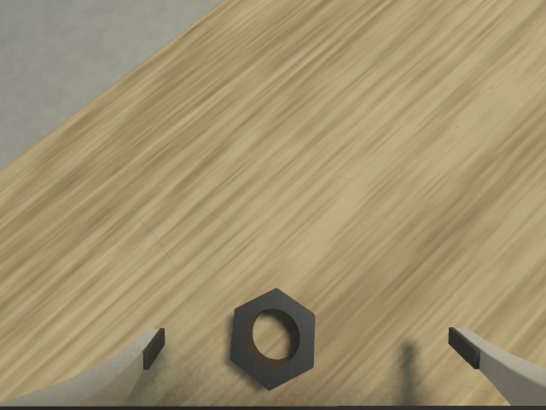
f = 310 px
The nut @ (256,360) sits 12 cm from the camera.
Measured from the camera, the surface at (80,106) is 115 cm away.
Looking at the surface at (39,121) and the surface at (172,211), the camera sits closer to the surface at (172,211).
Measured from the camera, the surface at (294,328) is 14 cm away.
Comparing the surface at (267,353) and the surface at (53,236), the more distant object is the surface at (53,236).
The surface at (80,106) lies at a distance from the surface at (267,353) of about 130 cm.
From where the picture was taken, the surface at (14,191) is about 17 cm away.
